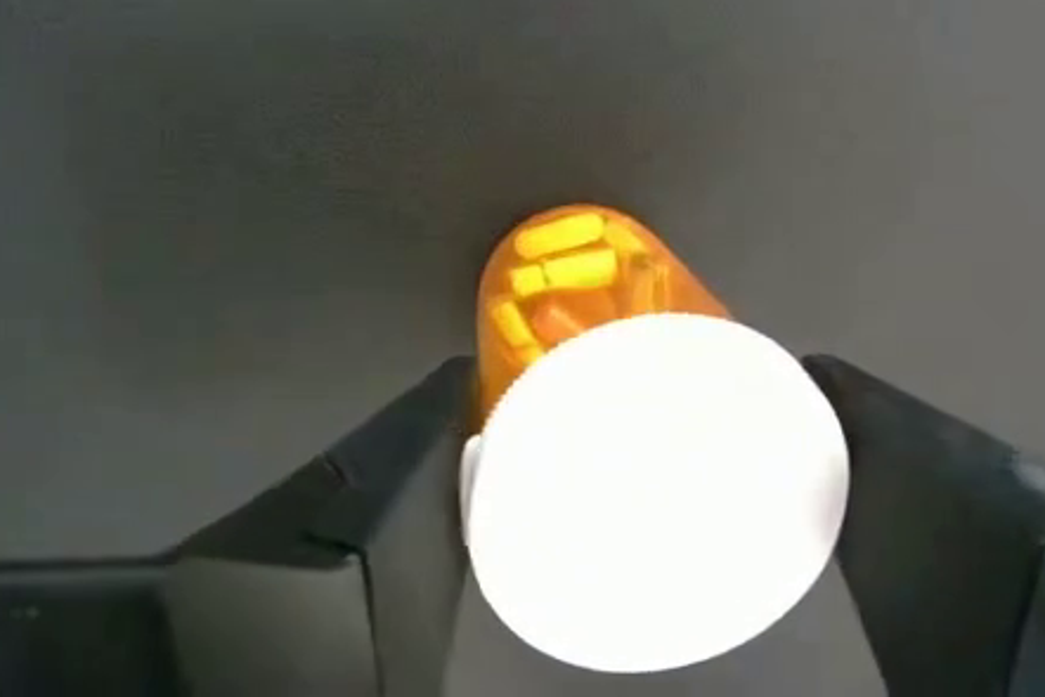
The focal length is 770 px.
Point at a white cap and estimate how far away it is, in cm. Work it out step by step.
Pixel: (658, 464)
Edge pixels: (471, 553), (841, 430)
Span in the image = √((841 - 471)² + (553 - 430)²) = 390 px
Actual span ≈ 4.3 cm
Depth = focal length · actual span / span in the image = 770 · 4.3 / 390 = 8.5 cm
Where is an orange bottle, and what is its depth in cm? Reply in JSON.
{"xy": [580, 272], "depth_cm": 12.5}
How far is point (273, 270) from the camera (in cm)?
13.3
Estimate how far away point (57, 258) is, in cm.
12.5
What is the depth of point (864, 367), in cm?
16.5
